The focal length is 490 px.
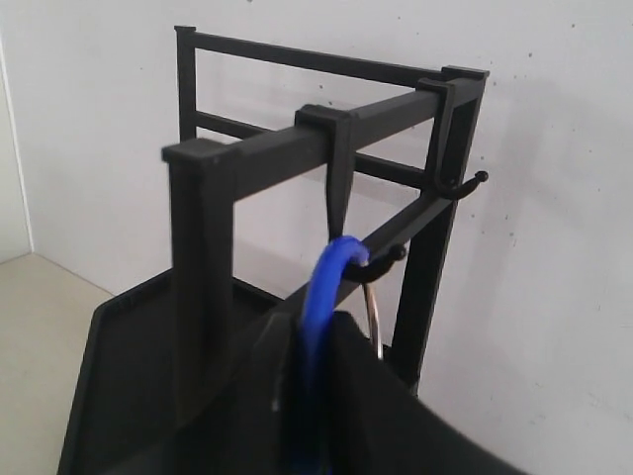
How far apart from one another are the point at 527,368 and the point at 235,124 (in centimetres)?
30.0

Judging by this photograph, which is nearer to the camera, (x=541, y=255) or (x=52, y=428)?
(x=541, y=255)

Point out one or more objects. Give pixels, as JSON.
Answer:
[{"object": "thin hook", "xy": [395, 255]}, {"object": "silver ring", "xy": [374, 318]}]

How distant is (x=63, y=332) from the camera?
0.641m

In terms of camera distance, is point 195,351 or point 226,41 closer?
point 195,351

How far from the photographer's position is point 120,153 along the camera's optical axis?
0.589 metres

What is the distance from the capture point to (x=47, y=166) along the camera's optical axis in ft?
2.249

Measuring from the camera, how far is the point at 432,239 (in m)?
0.293

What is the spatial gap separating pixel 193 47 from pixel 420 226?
0.771ft

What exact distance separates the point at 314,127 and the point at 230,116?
35.7 centimetres

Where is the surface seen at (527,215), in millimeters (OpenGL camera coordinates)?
(154, 0, -354)

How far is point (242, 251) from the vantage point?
20.68 inches

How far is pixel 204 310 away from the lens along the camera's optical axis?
0.356 feet

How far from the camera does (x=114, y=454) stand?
27.1 cm

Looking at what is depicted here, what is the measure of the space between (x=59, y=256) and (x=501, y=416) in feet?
2.141

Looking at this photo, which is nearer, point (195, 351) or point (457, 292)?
point (195, 351)

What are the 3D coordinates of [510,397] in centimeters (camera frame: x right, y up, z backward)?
(16.3, -15.2, -41.0)

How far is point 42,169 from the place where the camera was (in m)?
0.697
